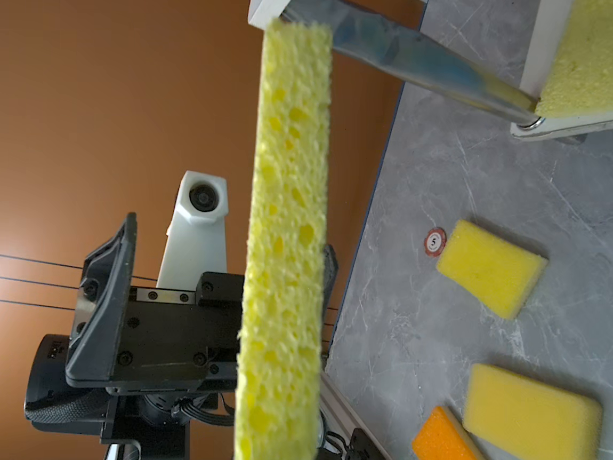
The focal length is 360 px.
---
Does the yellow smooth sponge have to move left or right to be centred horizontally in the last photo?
Left
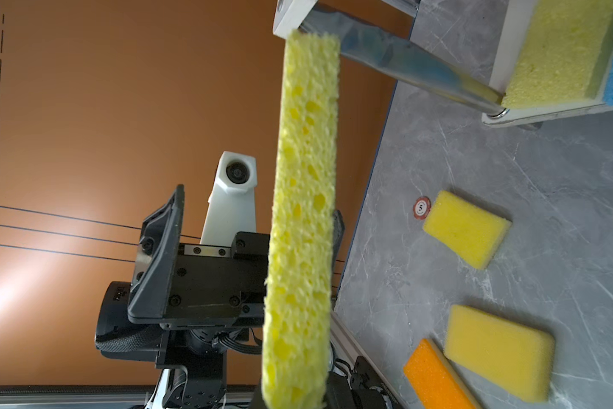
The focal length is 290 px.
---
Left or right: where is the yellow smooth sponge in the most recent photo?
Right
